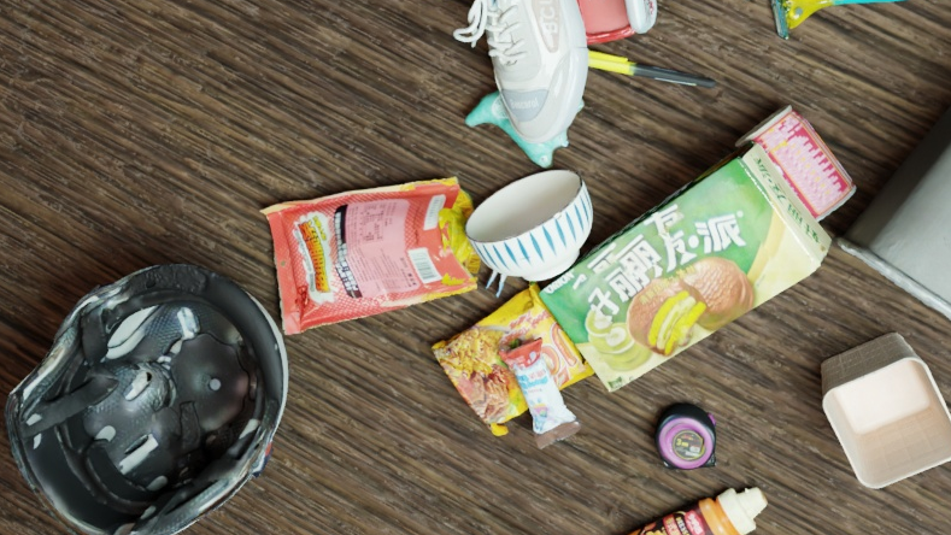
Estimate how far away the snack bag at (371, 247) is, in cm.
105.7
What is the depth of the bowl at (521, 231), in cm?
100.1
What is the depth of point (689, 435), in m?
1.00
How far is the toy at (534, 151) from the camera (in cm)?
103.5
